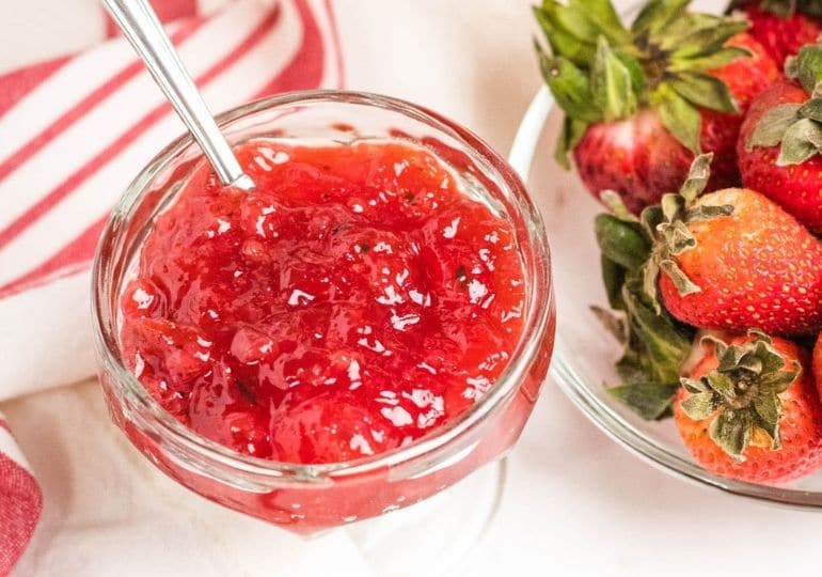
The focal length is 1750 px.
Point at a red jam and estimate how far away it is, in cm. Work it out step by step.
Location: (323, 302)
Edges: (122, 334), (522, 274)
Span in the image = √((522 - 122)² + (334 - 274)²) = 404 px
Real span ≈ 8.2 cm
Distance = focal length × real span / span in the image = 1750 × 8.2 / 404 = 35.5 cm
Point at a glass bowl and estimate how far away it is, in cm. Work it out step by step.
Location: (335, 479)
Edges: (204, 495), (470, 133)
Span in the image = √((470 - 204)² + (495 - 133)²) = 449 px
Real span ≈ 9.2 cm
Distance = focal length × real span / span in the image = 1750 × 9.2 / 449 = 35.9 cm
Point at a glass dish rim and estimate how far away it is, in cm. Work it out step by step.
Location: (369, 462)
Edges: (94, 340), (549, 266)
Span in the image = √((549 - 94)² + (340 - 266)²) = 461 px
Real span ≈ 9.2 cm
Distance = focal length × real span / span in the image = 1750 × 9.2 / 461 = 34.9 cm
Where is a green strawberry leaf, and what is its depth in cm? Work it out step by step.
Location: (741, 392)
Edges: (718, 445), (767, 336)
Span in the image = √((767 - 718)² + (445 - 336)²) = 120 px
Real span ≈ 2.5 cm
Distance = focal length × real span / span in the image = 1750 × 2.5 / 120 = 36.5 cm
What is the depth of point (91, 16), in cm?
46.2
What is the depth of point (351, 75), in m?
0.47
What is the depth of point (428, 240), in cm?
36.6
